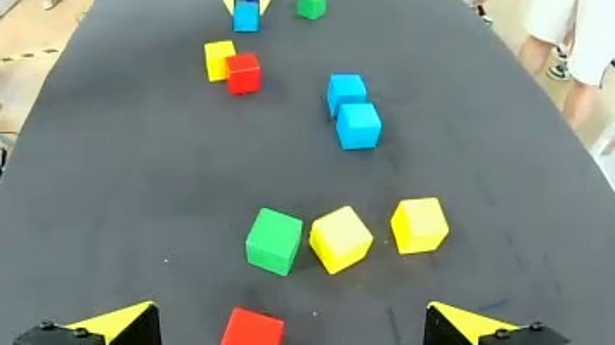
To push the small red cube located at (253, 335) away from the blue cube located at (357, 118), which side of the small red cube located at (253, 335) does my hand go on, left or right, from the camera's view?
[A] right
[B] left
A
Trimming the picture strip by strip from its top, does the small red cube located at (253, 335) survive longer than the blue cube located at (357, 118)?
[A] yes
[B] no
A
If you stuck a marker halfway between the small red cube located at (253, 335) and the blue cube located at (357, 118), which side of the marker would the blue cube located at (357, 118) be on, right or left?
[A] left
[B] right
B
